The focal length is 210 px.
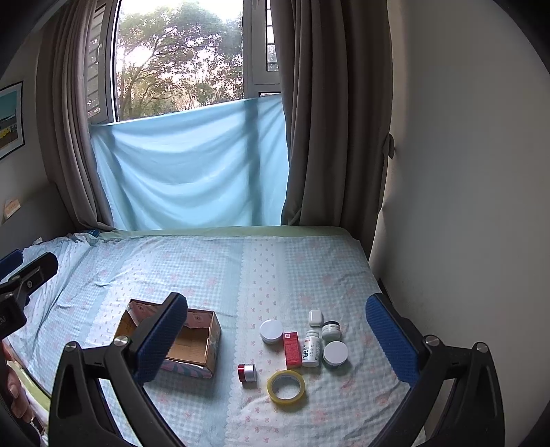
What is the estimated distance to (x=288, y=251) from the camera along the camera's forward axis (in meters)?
0.874

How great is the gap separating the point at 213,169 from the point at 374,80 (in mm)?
910

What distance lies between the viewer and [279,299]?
686mm

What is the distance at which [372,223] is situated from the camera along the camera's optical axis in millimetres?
961

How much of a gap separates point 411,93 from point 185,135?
1082 mm

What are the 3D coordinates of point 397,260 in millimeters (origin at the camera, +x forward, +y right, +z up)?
(797, 528, -105)

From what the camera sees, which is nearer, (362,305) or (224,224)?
(362,305)

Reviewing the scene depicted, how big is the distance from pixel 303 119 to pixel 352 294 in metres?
0.677

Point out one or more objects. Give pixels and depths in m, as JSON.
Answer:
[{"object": "bed", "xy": [261, 268], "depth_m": 0.806}, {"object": "open cardboard box", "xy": [193, 347], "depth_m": 0.534}, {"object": "red carton", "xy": [292, 349], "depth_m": 0.507}]

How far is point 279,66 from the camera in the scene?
2.190ft

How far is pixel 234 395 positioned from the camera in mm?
425

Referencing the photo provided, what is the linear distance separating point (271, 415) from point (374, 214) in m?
0.918

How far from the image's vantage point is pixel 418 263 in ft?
2.122

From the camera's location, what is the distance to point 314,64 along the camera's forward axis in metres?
0.585

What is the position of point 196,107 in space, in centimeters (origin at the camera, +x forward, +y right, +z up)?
(90.4, -41.6, 67.6)

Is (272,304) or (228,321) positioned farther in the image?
(272,304)

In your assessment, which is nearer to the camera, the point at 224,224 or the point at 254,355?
the point at 254,355

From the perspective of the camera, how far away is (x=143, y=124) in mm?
894
